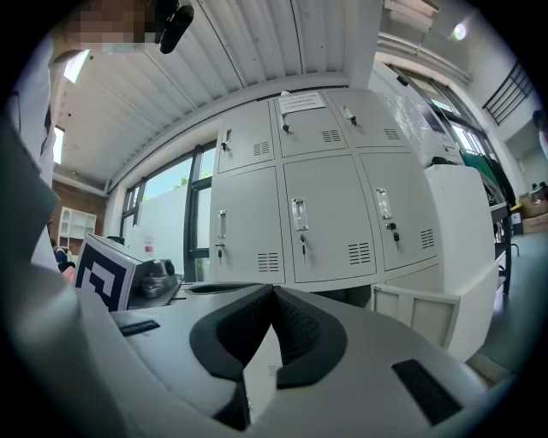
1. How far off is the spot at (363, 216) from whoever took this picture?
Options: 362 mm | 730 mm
362 mm
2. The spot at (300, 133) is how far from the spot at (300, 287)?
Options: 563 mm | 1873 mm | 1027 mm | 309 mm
563 mm
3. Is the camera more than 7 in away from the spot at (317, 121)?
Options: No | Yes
Yes
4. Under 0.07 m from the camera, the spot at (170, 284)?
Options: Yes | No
No
